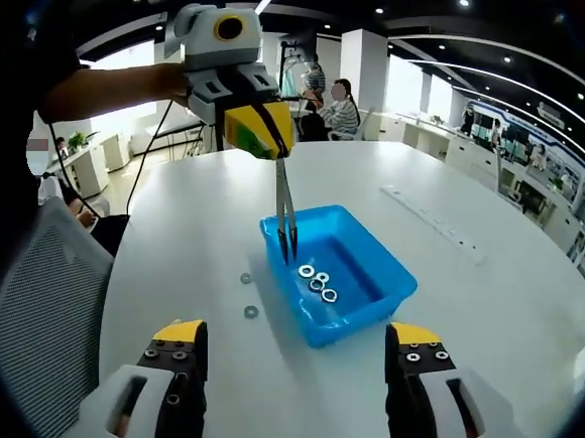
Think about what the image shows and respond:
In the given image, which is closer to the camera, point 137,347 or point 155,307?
point 137,347

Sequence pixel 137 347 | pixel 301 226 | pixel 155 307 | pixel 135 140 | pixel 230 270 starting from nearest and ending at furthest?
pixel 137 347
pixel 155 307
pixel 230 270
pixel 301 226
pixel 135 140

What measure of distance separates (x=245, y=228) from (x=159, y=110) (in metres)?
4.30

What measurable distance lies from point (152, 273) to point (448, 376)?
0.33m

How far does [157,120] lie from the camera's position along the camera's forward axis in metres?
3.22

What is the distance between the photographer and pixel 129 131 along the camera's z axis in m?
3.06

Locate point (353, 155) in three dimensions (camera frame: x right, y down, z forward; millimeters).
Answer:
(213, -226, 709)

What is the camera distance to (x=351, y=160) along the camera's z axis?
0.65 metres

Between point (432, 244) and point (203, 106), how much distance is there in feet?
1.25

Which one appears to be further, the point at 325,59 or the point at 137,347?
the point at 325,59

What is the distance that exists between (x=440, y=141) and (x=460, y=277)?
3.29 metres

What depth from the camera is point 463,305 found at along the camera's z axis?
0.664ft

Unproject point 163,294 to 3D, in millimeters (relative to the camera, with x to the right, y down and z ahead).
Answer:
(-163, 92, 221)

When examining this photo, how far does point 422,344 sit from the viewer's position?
0.10 meters

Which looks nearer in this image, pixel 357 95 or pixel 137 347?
pixel 137 347

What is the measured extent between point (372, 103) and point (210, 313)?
4.60 m

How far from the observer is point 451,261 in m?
0.28

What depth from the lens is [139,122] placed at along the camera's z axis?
307.8cm

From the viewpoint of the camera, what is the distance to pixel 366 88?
3.45m

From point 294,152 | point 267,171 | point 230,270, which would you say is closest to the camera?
point 230,270

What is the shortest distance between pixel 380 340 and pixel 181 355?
187 millimetres

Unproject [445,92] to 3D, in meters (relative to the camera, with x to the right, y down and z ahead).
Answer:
(4.037, -3.510, 3.849)

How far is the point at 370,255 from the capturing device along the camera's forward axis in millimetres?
247
